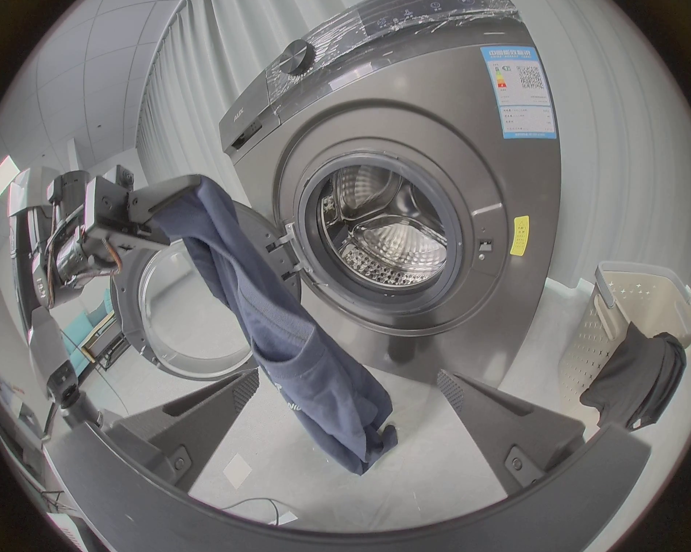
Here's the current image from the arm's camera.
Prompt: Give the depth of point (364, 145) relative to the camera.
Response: Its depth is about 238 mm.

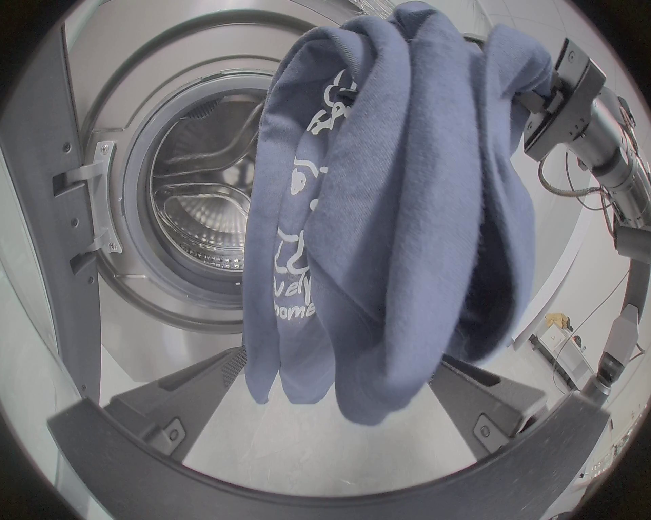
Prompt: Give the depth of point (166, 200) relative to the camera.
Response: Its depth is about 347 mm.

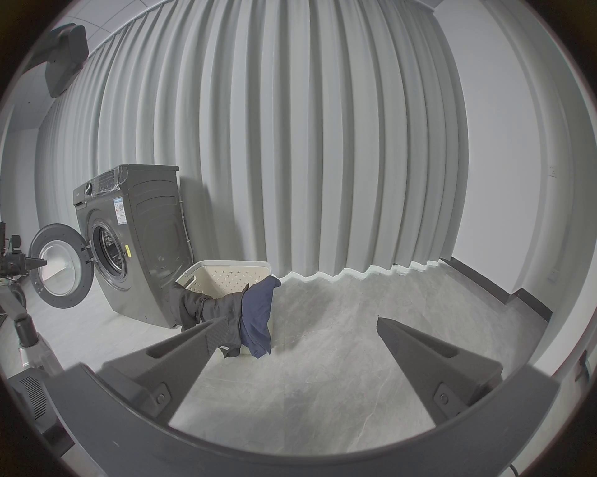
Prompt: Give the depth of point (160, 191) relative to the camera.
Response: Its depth is about 651 mm.

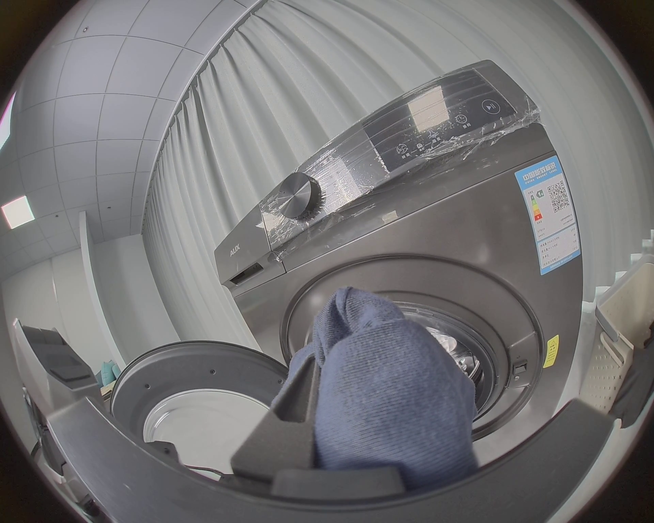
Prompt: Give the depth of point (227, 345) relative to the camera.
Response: Its depth is about 286 mm.

